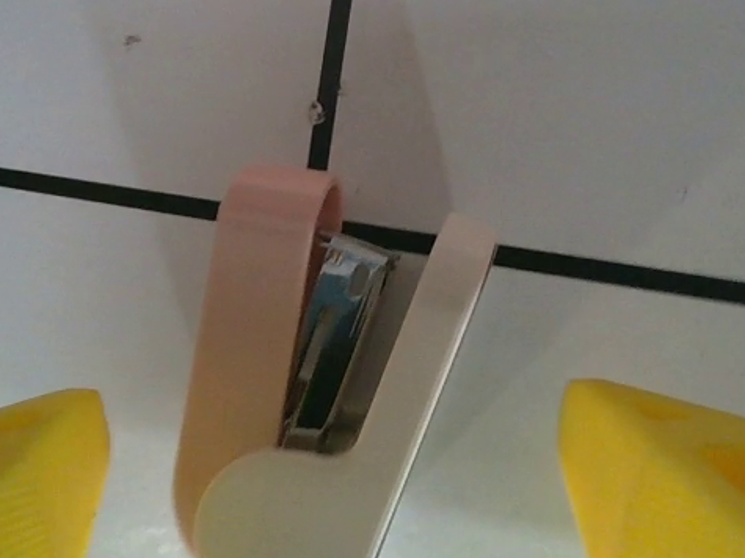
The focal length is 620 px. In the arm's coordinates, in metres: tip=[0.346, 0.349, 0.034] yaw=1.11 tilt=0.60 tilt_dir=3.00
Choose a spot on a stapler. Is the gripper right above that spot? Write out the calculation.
Stapler: pixel (256, 342)
Spot straight below the gripper: (331, 416)
Error right in the picture ~ -0.010 m
Error up in the picture ~ 0.012 m
Picture right, in the arm's axes = (cos(yaw), sin(yaw)) = (cos(1.11), sin(1.11)) = (0.445, 0.896)
Picture up, in the arm's axes = (-sin(yaw), cos(yaw)) = (-0.896, 0.445)
Move = error right * picture right + error up * picture up = -0.010 * (0.445, 0.896) + 0.012 * (-0.896, 0.445) = (-0.015, -0.004) m
Target = tip + move = (0.346, 0.349) + (-0.015, -0.004) = (0.331, 0.345) m
Distance to move = sqrt((-0.015)**2 + (-0.004)**2) = 0.016 m
Lined up (within 0.02 m)? 0.016 < 0.02, so yes
